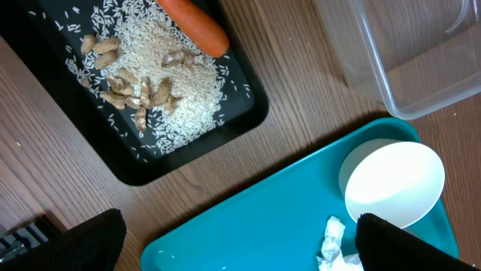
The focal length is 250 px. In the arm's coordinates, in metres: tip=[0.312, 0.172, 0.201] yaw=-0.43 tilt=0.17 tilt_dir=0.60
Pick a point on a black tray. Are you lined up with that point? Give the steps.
Black tray: pixel (31, 33)
Spot straight below the gripper: (226, 111)
Error right in the picture ~ -0.195 m
Error up in the picture ~ 0.082 m
Picture right, in the arm's axes = (cos(yaw), sin(yaw)) = (cos(-0.43), sin(-0.43)) = (0.909, -0.417)
Picture up, in the arm's axes = (-sin(yaw), cos(yaw)) = (0.417, 0.909)
Move = error right * picture right + error up * picture up = -0.195 * (0.909, -0.417) + 0.082 * (0.417, 0.909) = (-0.143, 0.156) m
Target = tip + move = (0.312, 0.172) + (-0.143, 0.156) = (0.169, 0.328) m
Length of the move = sqrt((-0.143)**2 + 0.156**2) = 0.212 m
Lined up (within 0.02 m)? 0.212 >= 0.02, so no
